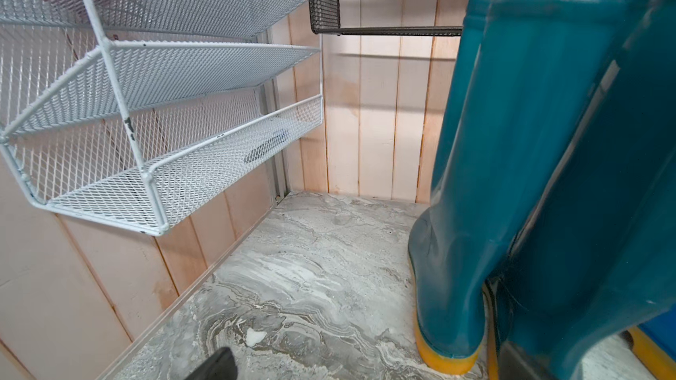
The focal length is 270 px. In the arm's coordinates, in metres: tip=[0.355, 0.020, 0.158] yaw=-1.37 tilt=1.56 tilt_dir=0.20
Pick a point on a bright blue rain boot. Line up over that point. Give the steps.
Bright blue rain boot: at (558, 8)
Going straight down, the gripper lands: below the picture
Gap right in the picture ≈ 0.068 m
Gap up in the picture ≈ 0.054 m
Picture right, in the arm's axes = (cos(yaw), sin(yaw)) = (cos(-1.37), sin(-1.37)) = (0.199, -0.980)
Picture up, in the arm's axes = (-sin(yaw), cos(yaw)) = (0.980, 0.199)
Move = gap right × picture right + gap up × picture up = 0.068 × (0.199, -0.980) + 0.054 × (0.980, 0.199) = (0.066, -0.056) m
Goal = tip + move = (0.355, 0.020) + (0.066, -0.056) = (0.421, -0.036) m
Distance to move = √(0.066² + (-0.056)²) = 0.087 m
Lined up to begin with (within 0.02 m)? 0.087 ≥ 0.02, so no
